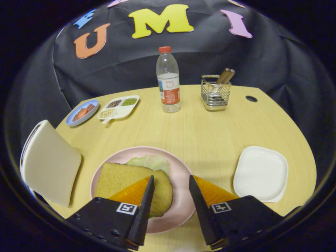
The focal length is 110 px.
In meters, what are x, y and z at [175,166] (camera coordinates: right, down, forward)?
(0.013, 0.088, 0.199)

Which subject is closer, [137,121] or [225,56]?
[137,121]

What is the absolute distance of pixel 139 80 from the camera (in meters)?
0.639

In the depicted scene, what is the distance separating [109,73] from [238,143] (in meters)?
0.802

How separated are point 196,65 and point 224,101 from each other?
0.389 m

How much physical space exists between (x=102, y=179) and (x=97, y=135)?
0.775ft

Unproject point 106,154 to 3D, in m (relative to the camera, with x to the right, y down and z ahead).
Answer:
(-0.169, 0.087, 0.265)

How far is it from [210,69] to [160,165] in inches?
25.87

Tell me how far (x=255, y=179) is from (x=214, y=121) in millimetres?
217

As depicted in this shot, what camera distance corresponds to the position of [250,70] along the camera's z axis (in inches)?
19.68

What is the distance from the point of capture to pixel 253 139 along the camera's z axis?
0.765 ft

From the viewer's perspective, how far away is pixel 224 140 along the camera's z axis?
252mm

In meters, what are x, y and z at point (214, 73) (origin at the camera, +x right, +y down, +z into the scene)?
(0.279, -0.376, 0.580)

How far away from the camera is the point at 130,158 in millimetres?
232

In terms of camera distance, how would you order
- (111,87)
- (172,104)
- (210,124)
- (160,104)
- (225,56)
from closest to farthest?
(210,124)
(172,104)
(160,104)
(225,56)
(111,87)

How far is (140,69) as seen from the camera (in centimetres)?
58.7

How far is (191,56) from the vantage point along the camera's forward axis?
20.44 inches

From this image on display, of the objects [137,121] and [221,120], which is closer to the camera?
[221,120]

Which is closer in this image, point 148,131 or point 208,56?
point 148,131

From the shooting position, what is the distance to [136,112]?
15.85 inches

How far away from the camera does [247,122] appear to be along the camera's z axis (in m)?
0.286

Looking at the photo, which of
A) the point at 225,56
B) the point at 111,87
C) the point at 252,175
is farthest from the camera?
the point at 111,87

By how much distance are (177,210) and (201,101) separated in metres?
0.398
